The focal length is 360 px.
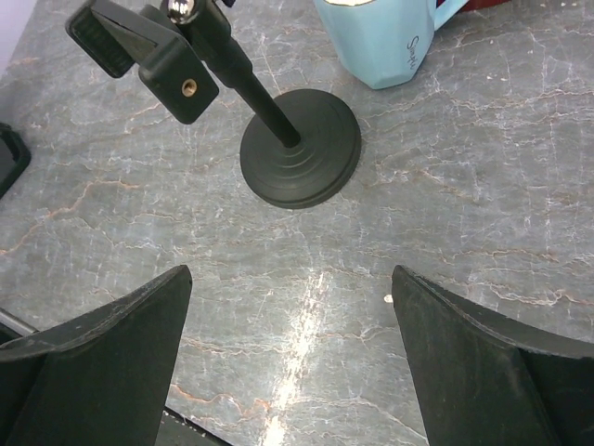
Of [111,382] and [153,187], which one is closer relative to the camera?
[111,382]

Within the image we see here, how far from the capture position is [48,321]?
0.392 metres

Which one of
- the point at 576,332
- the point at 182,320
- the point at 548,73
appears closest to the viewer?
the point at 182,320

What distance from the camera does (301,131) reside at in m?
0.314

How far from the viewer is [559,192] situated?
0.251 metres

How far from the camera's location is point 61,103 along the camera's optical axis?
480mm

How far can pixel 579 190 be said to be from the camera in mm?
247

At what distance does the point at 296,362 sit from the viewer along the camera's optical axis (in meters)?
0.287

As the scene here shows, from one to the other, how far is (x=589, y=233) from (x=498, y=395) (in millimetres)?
231

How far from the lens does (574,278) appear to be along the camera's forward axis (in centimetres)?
23.6

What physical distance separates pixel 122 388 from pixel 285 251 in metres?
0.227

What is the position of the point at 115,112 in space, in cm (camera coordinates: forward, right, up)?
(43.6, -21.8, 13.4)

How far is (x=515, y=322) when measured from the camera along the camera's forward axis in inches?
3.49

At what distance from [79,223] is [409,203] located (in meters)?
0.361

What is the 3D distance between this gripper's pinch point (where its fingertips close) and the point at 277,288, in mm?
163

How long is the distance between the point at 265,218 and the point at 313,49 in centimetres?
17.5

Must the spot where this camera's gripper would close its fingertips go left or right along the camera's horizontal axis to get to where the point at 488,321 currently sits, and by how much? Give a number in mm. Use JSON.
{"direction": "right", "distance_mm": 49}

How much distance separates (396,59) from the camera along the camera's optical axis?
0.266 metres

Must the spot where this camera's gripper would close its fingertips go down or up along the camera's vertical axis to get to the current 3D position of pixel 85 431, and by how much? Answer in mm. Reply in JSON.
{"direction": "down", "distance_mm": 23}

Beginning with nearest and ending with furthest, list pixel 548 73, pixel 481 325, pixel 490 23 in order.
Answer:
pixel 481 325, pixel 548 73, pixel 490 23

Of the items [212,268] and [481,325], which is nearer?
[481,325]

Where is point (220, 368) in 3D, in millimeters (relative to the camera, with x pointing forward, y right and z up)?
(308, -64, -123)

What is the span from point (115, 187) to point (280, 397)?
0.287 metres

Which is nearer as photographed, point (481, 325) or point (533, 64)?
point (481, 325)

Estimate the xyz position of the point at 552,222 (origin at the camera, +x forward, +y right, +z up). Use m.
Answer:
(0.248, 0.178, 0.001)

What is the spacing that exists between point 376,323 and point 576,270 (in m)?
0.137

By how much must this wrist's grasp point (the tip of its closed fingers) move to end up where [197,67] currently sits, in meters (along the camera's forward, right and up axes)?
(0.006, -0.040, 0.088)
